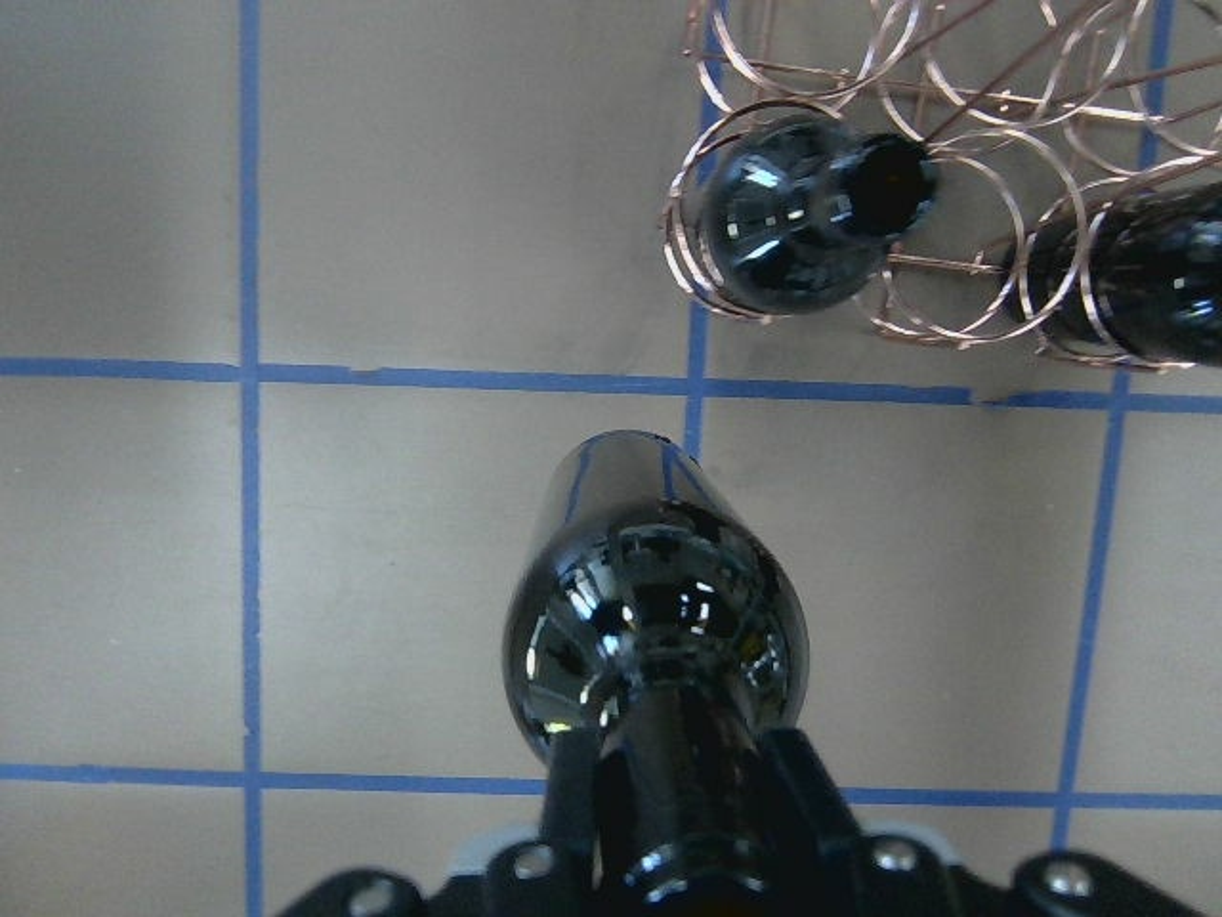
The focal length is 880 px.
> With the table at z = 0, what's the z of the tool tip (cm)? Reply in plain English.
The tips are 33.9 cm up.
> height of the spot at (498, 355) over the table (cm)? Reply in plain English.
Its height is 0.0 cm.
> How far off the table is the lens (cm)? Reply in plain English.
It's 48.8 cm up.
